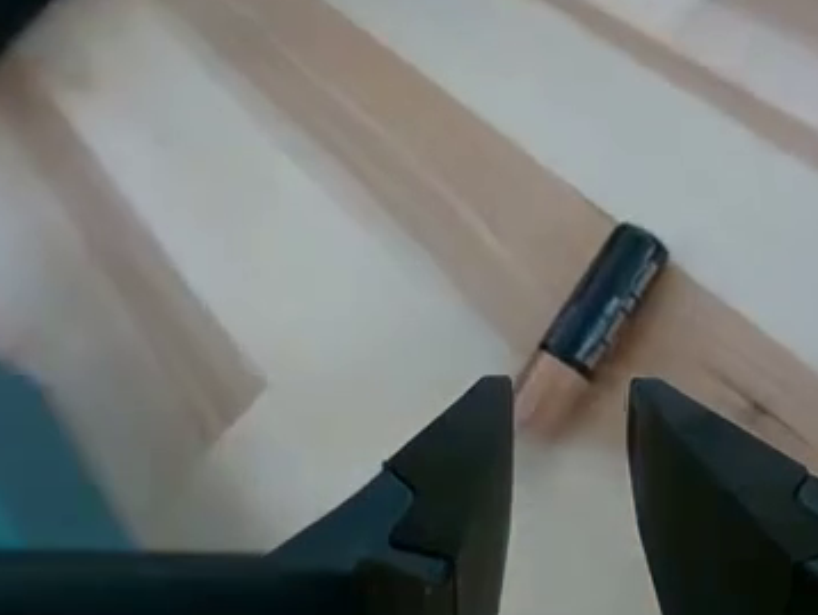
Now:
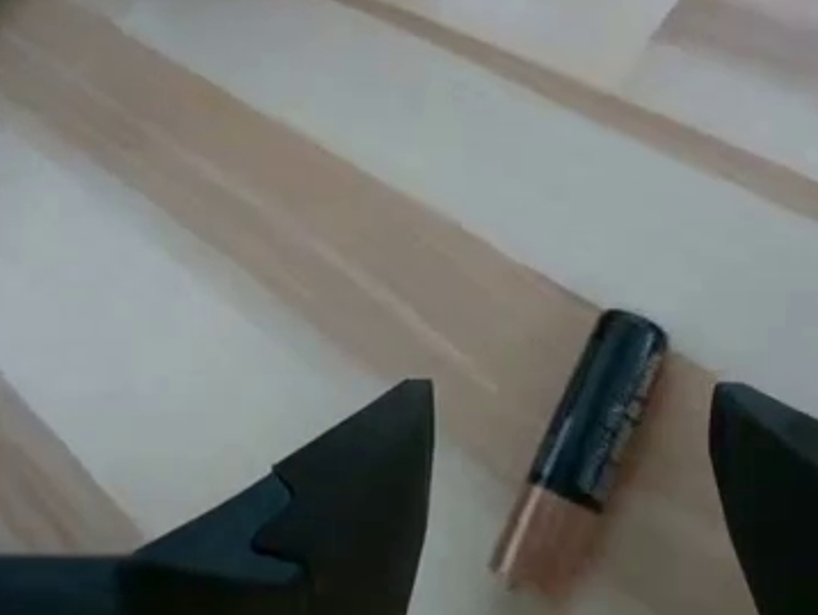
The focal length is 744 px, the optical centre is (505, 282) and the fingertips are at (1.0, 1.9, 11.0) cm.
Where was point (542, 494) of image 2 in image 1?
[548, 359]
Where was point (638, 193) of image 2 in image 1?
[667, 129]
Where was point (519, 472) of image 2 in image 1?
[533, 340]
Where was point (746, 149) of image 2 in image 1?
[769, 103]
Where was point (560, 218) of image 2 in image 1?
[599, 144]
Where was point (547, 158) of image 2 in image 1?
[597, 93]
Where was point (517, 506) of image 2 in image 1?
[528, 365]
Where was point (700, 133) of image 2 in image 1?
[733, 86]
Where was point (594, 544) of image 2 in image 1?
[583, 403]
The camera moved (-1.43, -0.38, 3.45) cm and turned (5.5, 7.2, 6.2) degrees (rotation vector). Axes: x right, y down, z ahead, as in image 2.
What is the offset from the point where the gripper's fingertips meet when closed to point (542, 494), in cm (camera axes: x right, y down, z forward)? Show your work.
Same point in image 1: (548, 359)
Lens distortion: small
Without the rotation = (548, 359) rotated by (-5.5, -7.2, -6.2) degrees = (467, 432)
Disparity in x = 467 - 542 = -75 px
Pixels from centre = 467 - 505 = -38 px
Depth = (focal length * move right - pixels from centre * move ahead) / disparity = (744 * (-1.43) - (-38) * 3.45) / (-75) = (-1063.92 - (-131.1)) / (-75) = -932.82 / (-75) = 12.4 cm
Right of the camera = (x - centre x) * depth / focal length = (542 - 505) * 12.4 / 744 = 0.6 cm
Down from the camera = (y - centre y) * depth / focal length = (494 - 282) * 12.4 / 744 = 3.5 cm
Offset = (right, down, depth) - fingertips = (0.6, 3.5, 12.4) - (1.0, 1.9, 11.0) = (-0.4, 1.6, 1.4) cm
Would the fingertips close on that exact spot? no
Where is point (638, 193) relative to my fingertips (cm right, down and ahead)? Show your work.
Same point in image 1: (667, 129)
Lens distortion: small
Without the rotation = (667, 129) rotated by (-5.5, -7.2, -6.2) degrees = (557, 193)
Disparity in x = 557 - 638 = -81 px
Pixels from centre = 557 - 505 = 52 px
Depth = (focal length * move right - pixels from centre * move ahead) / disparity = (744 * (-1.43) - 52 * 3.45) / (-81) = (-1063.92 - 179.4) / (-81) = -1243.32 / (-81) = 15.3 cm
Right of the camera = (x - centre x) * depth / focal length = (638 - 505) * 15.3 / 744 = 2.7 cm
Down from the camera = (y - centre y) * depth / focal length = (193 - 282) * 15.3 / 744 = -1.8 cm
Offset = (right, down, depth) - fingertips = (2.7, -1.8, 15.3) - (1.0, 1.9, 11.0) = (1.7, -3.7, 4.3) cm
Would the fingertips close on that exact spot? no
